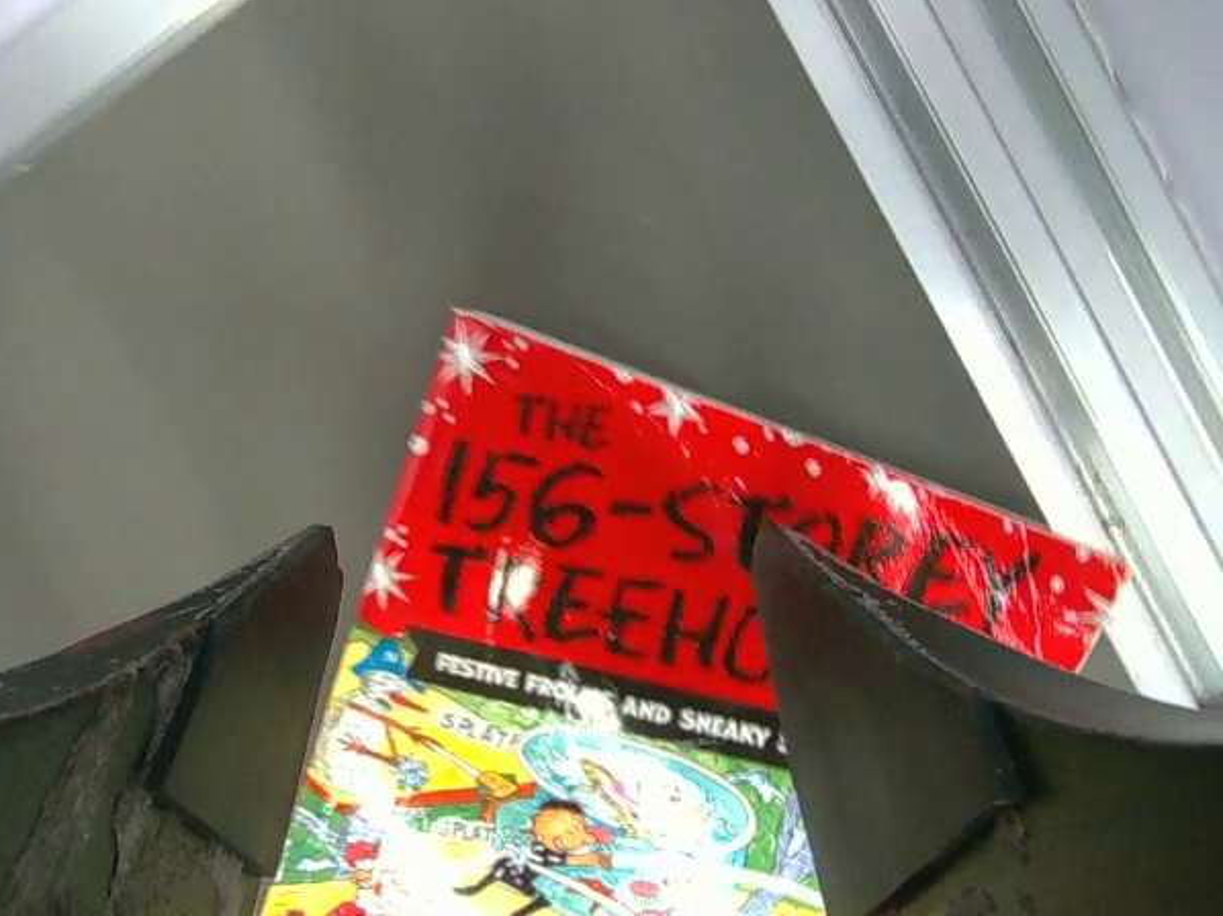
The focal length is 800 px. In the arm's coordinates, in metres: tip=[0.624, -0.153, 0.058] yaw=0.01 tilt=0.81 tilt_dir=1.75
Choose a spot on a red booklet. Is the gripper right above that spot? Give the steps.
Red booklet: at (549, 741)
Spot straight below the gripper: (557, 530)
Offset right in the image ≈ -0.001 m
Offset up in the image ≈ -0.044 m
Image right, in the arm's axes = (cos(yaw), sin(yaw)) = (cos(0.01), sin(0.01)) = (1.000, 0.010)
Image up, in the arm's axes = (-sin(yaw), cos(yaw)) = (-0.010, 1.000)
Move = offset right · image right + offset up · image up = -0.001 · (1.000, 0.010) + (-0.044) · (-0.010, 1.000) = (-0.001, -0.044) m
Target = tip + move = (0.624, -0.153) + (-0.001, -0.044) = (0.623, -0.197) m
Distance to move = √((-0.001)² + (-0.044)²) = 0.044 m
Lined up (within 0.02 m)? 0.044 ≥ 0.02, so no
